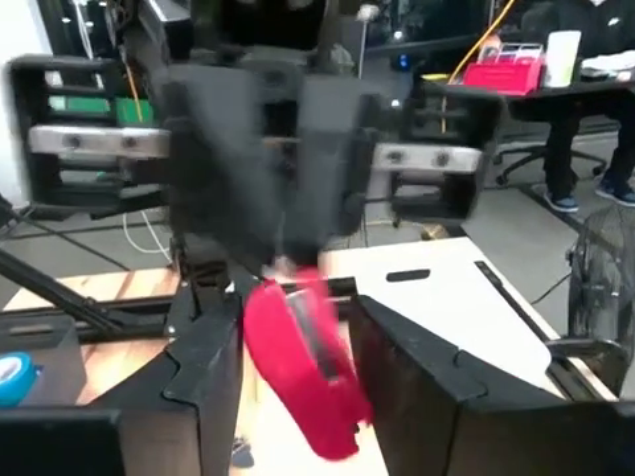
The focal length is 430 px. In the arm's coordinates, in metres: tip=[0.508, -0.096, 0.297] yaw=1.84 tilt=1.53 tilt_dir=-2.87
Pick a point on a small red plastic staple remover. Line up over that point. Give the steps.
Small red plastic staple remover: pixel (290, 323)
Spot straight below the gripper: (303, 309)
Gap right in the picture ~ -0.004 m
Gap up in the picture ~ -0.015 m
Picture right, in the arm's axes = (cos(yaw), sin(yaw)) = (cos(1.84), sin(1.84)) = (-0.266, 0.964)
Picture up, in the arm's axes = (-sin(yaw), cos(yaw)) = (-0.964, -0.266)
Move = gap right * picture right + gap up * picture up = -0.004 * (-0.266, 0.964) + (-0.015) * (-0.964, -0.266) = (0.016, 0.000) m
Target = tip + move = (0.508, -0.096) + (0.016, 0.000) = (0.524, -0.096) m
Length of the move = sqrt(0.016**2 + 0.000**2) = 0.016 m
Lined up before moving (within 0.02 m)? 0.016 < 0.02, so yes
